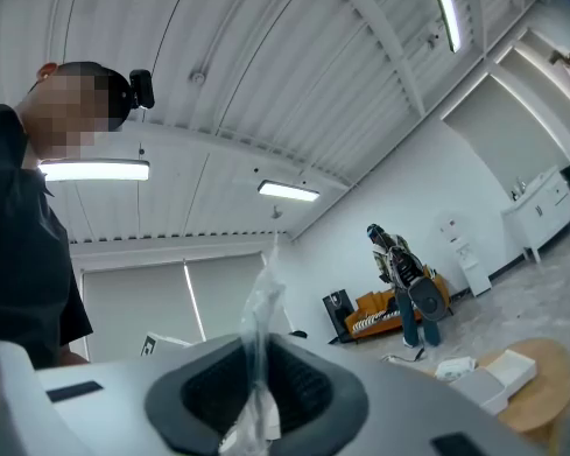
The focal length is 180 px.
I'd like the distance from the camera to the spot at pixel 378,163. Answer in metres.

around 3.31 meters

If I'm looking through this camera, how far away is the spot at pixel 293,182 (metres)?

around 3.03 meters

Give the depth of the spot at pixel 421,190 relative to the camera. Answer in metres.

around 2.74 meters

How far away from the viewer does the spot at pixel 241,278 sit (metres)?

around 3.42 meters

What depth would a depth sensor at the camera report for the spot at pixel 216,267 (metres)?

around 3.21 meters

